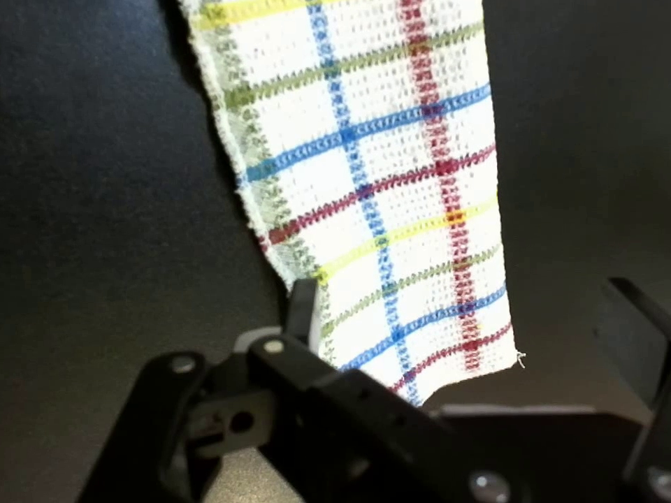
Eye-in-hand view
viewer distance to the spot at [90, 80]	0.18 m
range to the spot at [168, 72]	0.19 m
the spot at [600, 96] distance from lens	0.36 m
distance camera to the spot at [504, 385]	0.36 m
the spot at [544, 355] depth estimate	0.38 m
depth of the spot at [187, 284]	0.21 m
